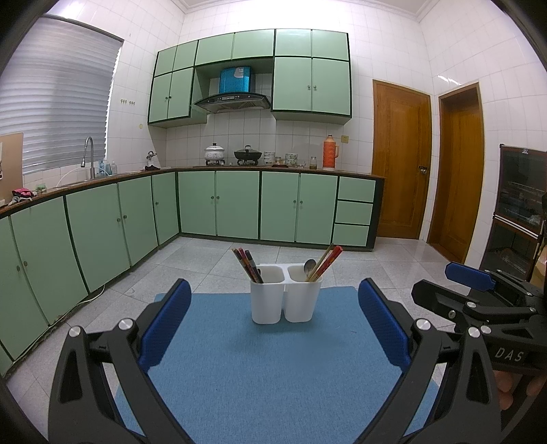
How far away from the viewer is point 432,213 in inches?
87.10

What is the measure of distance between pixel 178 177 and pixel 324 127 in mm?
1741

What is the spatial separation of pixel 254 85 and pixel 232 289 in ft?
7.371

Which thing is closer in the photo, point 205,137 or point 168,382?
point 168,382

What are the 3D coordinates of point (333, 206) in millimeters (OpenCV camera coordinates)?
(556, -160, 1941)

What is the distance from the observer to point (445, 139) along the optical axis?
1.871 meters

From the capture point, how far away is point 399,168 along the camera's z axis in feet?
7.354

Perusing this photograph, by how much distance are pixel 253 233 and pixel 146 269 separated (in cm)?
110.8

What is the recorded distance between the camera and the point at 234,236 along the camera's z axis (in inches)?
85.68

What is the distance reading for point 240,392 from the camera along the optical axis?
26.0 cm

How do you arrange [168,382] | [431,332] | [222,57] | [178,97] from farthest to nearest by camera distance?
1. [178,97]
2. [222,57]
3. [168,382]
4. [431,332]

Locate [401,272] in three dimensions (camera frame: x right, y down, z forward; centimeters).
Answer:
(113.9, 43.9, 160.7)

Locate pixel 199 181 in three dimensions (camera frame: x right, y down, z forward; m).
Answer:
(-0.775, -0.438, 2.041)

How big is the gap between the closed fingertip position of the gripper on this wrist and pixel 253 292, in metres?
0.297

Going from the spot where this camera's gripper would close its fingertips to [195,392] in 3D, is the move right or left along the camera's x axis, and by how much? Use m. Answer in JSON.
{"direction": "left", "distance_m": 0.132}

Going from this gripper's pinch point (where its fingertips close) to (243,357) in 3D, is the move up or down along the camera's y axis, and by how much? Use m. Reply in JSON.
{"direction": "down", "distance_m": 0.221}

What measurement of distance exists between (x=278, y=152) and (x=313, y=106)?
2.460ft

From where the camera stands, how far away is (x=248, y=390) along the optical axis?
0.266m

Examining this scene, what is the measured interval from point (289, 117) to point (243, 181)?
0.876 m

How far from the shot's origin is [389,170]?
7.441 ft

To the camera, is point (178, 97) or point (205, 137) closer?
point (178, 97)

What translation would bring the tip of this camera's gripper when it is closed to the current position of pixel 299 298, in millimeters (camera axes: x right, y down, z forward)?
(51, 121, 285)

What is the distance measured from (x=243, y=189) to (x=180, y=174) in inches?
28.75

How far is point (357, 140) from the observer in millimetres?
2226

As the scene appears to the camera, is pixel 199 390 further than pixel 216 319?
No

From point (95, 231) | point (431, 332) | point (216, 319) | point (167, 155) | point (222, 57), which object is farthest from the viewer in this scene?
point (167, 155)

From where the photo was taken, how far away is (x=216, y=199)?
2078mm
